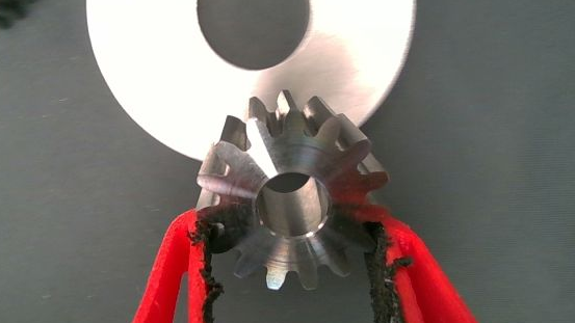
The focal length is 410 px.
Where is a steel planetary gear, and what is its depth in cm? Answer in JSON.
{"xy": [289, 217], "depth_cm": 9.4}
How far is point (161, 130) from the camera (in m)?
0.177
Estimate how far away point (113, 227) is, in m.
0.186
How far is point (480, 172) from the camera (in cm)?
19.2
